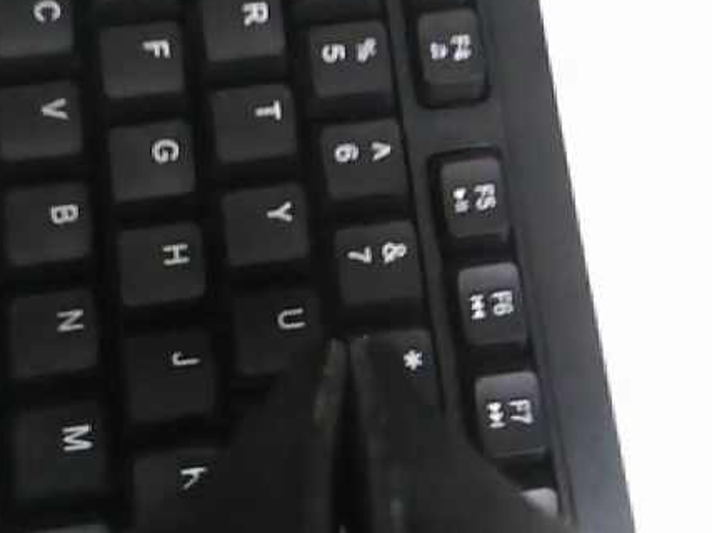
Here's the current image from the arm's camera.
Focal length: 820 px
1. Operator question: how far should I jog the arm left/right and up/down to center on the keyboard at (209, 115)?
Left: 2.4 cm and up: 3.7 cm
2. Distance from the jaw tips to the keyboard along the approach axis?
4.7 cm
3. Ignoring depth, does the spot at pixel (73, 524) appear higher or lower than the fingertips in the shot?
Lower
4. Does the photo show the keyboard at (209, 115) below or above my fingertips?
Above
